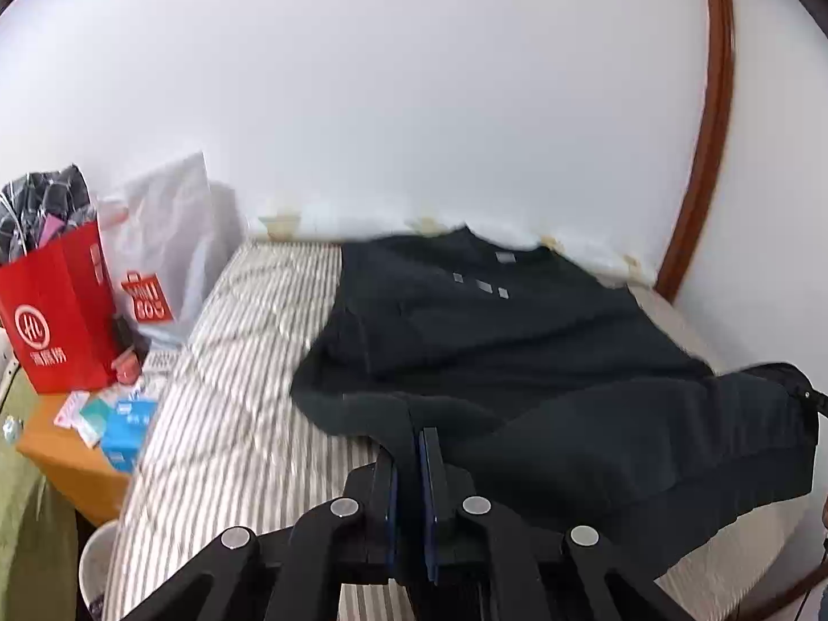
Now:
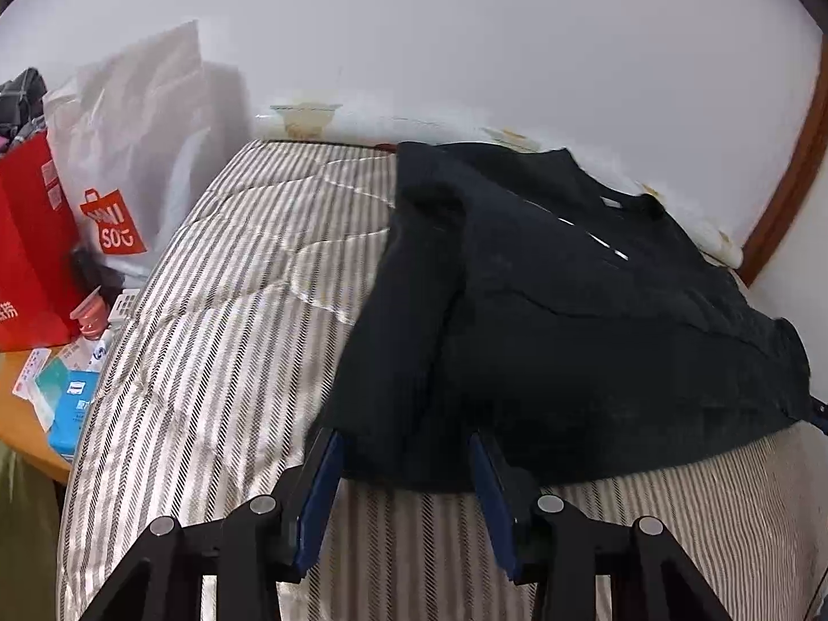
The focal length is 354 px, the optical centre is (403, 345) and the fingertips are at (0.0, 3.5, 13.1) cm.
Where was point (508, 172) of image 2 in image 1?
[419, 249]
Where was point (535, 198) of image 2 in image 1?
[438, 263]
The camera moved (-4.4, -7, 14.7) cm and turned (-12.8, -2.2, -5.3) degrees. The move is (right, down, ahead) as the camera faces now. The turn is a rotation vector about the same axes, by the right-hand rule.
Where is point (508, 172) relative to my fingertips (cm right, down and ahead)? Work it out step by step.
Same point in image 1: (419, 249)
Lens distortion: too large to triangulate
Depth by eye: about 28.8 cm
Right of the camera: about 9.7 cm
Down from the camera: about -16.0 cm
From the fingertips = (right, down, depth) - fingertips = (9.7, -16.0, 28.8) - (0.0, 3.5, 13.1) = (9.7, -19.5, 15.7) cm
Would closing now pinch that exact spot? no
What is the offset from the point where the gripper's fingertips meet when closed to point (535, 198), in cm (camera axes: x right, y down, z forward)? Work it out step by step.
Same point in image 1: (438, 263)
Lens distortion: too large to triangulate
Depth by eye: about 29.1 cm
Right of the camera: about 12.3 cm
Down from the camera: about -13.7 cm
From the fingertips = (right, down, depth) - fingertips = (12.3, -13.7, 29.1) - (0.0, 3.5, 13.1) = (12.3, -17.2, 16.0) cm
Would closing now pinch that exact spot? no
